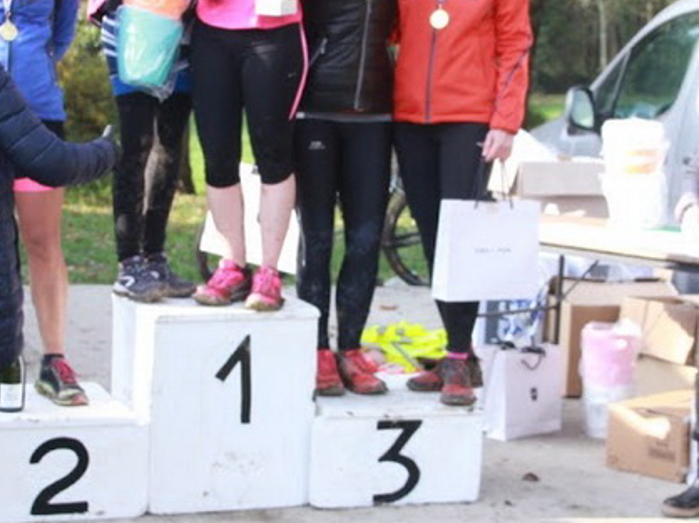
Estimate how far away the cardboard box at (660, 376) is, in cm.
688.1
